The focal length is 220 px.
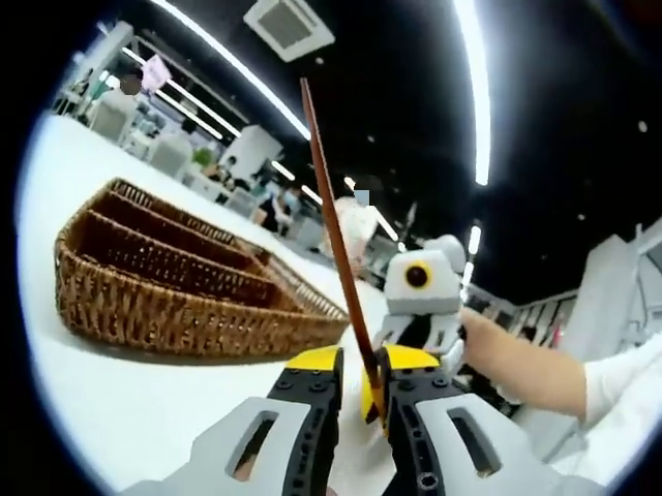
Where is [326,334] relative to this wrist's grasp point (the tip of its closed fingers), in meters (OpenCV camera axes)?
(-0.030, 0.047, 0.131)

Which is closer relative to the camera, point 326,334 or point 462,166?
point 326,334

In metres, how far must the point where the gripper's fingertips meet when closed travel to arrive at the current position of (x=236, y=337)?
0.095

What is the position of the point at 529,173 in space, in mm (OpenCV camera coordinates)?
(2059, -954, 1814)

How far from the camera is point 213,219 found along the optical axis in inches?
23.28

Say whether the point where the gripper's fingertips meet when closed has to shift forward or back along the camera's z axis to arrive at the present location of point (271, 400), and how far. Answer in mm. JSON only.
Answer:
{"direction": "back", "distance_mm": 64}

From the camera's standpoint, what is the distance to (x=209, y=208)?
726 mm

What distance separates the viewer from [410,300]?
0.203 m

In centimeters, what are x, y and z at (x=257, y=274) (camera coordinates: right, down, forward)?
(-13.7, 2.8, 29.2)

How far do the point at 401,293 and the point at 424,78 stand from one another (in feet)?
7.781

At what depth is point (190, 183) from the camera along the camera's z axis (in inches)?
71.62

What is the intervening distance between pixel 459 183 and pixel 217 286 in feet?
10.824

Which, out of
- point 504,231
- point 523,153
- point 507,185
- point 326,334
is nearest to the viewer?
point 326,334

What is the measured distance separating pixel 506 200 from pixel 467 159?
84.6 centimetres

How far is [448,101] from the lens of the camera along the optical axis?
1716mm

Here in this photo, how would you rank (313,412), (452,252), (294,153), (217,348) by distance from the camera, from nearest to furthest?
1. (313,412)
2. (217,348)
3. (452,252)
4. (294,153)

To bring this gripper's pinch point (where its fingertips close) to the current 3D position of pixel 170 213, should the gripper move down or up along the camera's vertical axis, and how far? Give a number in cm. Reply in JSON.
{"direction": "up", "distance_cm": 11.3}

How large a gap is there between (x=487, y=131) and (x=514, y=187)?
1012 millimetres

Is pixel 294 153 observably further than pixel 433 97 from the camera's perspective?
Yes

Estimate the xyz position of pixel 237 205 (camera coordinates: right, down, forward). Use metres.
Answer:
(-1.407, -0.601, 2.351)

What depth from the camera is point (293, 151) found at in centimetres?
398.1

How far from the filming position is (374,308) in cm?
82.3

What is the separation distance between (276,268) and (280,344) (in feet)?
0.770

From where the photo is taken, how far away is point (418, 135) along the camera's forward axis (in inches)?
95.82

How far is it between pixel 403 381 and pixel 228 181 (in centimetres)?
297.4

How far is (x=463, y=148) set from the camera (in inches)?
86.63

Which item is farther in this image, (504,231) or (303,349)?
(504,231)
